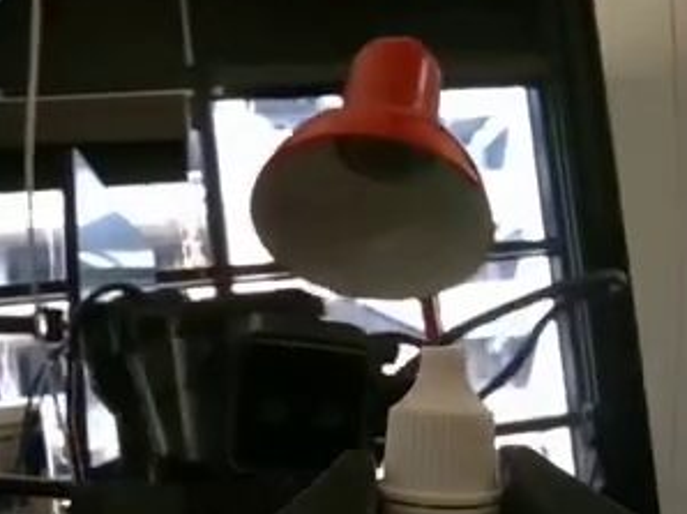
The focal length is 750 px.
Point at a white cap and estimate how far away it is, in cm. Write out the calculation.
Pixel: (441, 420)
Endpoints: (388, 426), (494, 426)
Apparent size = 494 - 388 = 106 px
True size ≈ 1.3 cm
Depth = focal length · true size / apparent size = 750 · 1.3 / 106 = 9.2 cm
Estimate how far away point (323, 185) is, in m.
0.315
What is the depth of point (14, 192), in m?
2.615
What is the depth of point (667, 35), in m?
2.879
